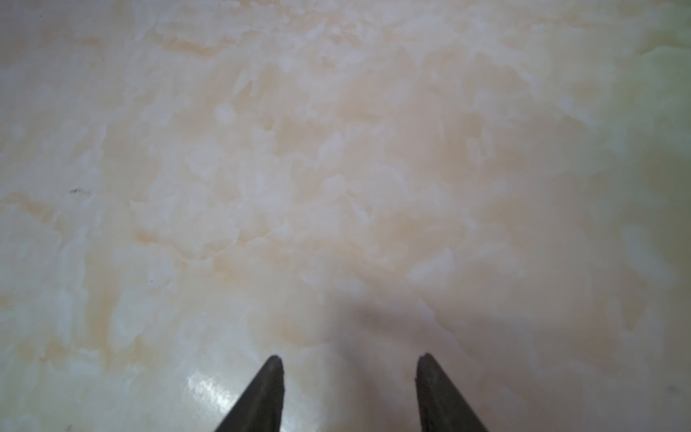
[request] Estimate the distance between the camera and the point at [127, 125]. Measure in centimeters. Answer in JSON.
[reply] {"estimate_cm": 19.0}
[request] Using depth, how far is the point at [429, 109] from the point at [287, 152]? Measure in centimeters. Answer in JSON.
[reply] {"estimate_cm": 8.5}
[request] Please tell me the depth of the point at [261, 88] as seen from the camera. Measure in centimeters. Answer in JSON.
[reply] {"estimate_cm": 17.8}
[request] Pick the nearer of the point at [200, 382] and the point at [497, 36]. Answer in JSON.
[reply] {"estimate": "point at [200, 382]"}
